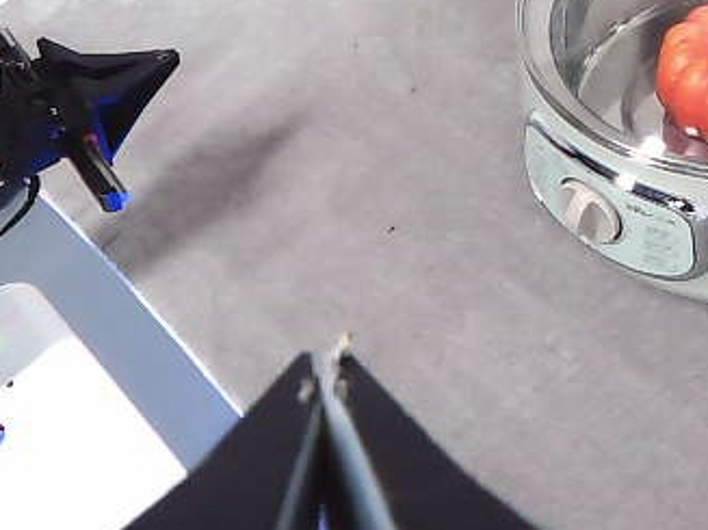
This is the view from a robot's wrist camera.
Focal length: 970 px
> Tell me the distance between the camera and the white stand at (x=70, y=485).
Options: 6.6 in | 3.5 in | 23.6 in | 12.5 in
23.6 in
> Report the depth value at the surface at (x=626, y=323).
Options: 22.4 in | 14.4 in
22.4 in
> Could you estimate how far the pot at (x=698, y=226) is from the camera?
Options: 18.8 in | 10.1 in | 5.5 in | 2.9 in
18.8 in
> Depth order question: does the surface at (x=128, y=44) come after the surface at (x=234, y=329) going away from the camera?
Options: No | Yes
Yes
